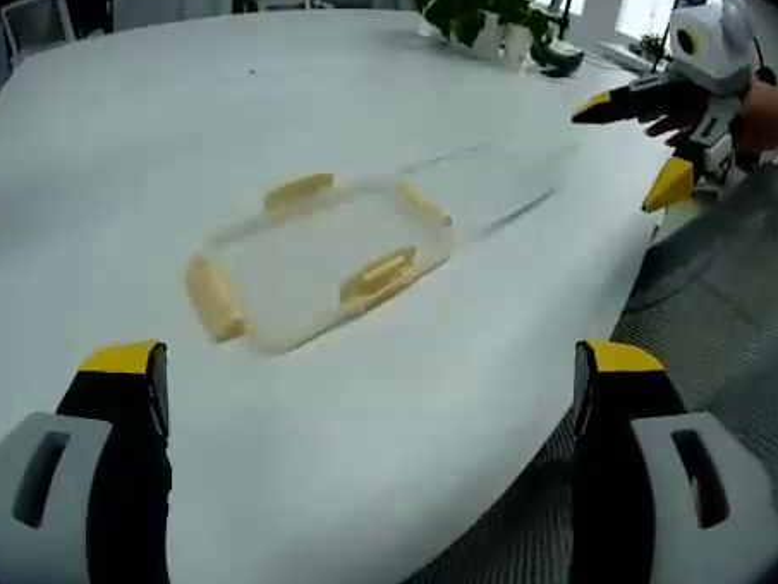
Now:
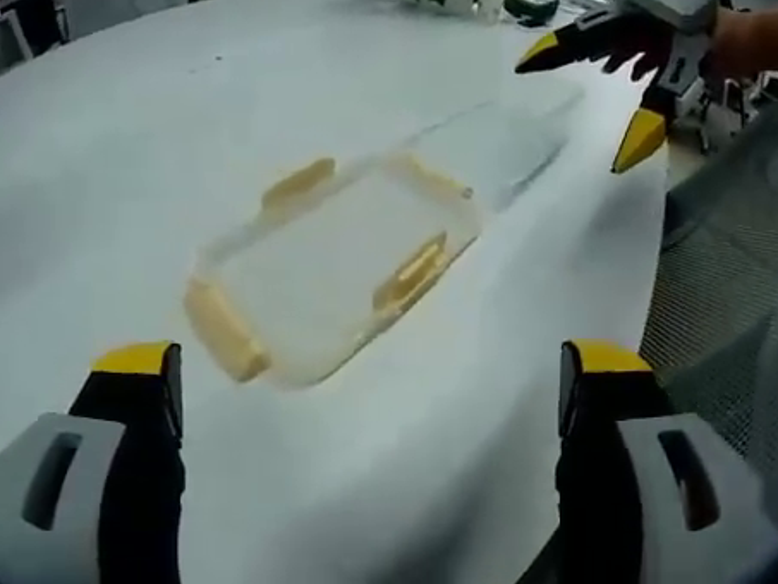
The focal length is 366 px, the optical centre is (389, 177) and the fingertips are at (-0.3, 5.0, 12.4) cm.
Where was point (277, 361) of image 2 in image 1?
[251, 330]
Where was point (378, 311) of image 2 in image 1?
[344, 303]
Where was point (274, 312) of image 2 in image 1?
[258, 291]
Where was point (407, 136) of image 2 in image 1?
[407, 165]
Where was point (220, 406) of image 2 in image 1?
[197, 358]
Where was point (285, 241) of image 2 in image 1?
[280, 237]
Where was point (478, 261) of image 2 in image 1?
[444, 279]
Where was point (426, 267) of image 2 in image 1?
[391, 273]
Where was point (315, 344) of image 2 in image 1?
[285, 321]
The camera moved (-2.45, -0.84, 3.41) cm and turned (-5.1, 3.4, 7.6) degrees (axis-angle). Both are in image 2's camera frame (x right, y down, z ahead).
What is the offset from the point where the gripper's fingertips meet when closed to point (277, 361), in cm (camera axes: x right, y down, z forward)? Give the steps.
Match in image 1: (251, 330)
Lens distortion: large, but it mostly cancels out here
Without the rotation = (251, 330) rotated by (5.1, -3.4, -7.6) degrees = (250, 314)
Parallax in y = 314 − 361 = -47 px
Pixels from centre = 314 − 177 = 137 px
Depth = (focal length × move down − pixels from centre × move ahead) / parallax = (366 × (-0.84) − 137 × 3.41) / (-47) = (-307.44 − 467.17) / (-47) = -774.61 / (-47) = 16.5 cm
Right of the camera ≈ -5.8 cm
Down from the camera ≈ 9.5 cm
From the fingertips = (right, down, depth) − fingertips = (-5.8, 9.5, 16.5) − (-0.3, 5.0, 12.4) = (-5.5, 4.5, 4.1) cm
If I closed now, would that point be between the fingertips? no
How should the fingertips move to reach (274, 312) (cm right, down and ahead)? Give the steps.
Match in image 1: (258, 291)
Lens distortion: small
Without the rotation = (258, 291) rotated by (5.1, -3.4, -7.6) degrees = (251, 276)
Parallax in y = 276 − 312 = -36 px
Pixels from centre = 276 − 177 = 99 px
Depth = (focal length × move down − pixels from centre × move ahead) / parallax = (366 × (-0.84) − 99 × 3.41) / (-36) = (-307.44 − 337.59) / (-36) = -645.03 / (-36) = 17.9 cm
Right of the camera ≈ -6.1 cm
Down from the camera ≈ 7.2 cm
From the fingertips = (right, down, depth) − fingertips = (-6.1, 7.2, 17.9) − (-0.3, 5.0, 12.4) = (-5.8, 2.2, 5.5) cm
If I closed now, would that point be between the fingertips? no
